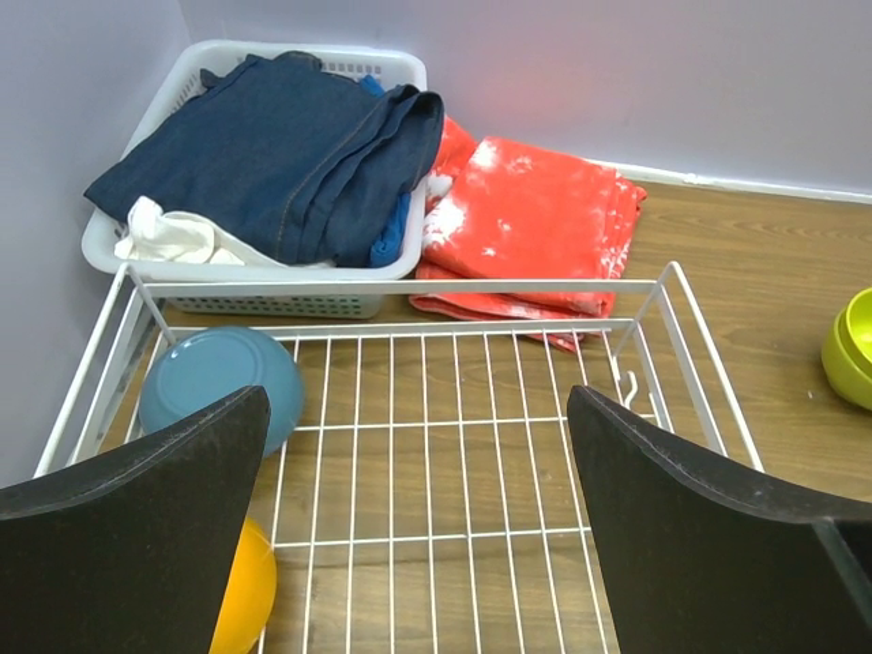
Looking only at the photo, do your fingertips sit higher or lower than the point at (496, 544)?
Higher.
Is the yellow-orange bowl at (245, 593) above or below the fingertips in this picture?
Below.
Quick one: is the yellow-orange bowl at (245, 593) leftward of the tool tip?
Yes.
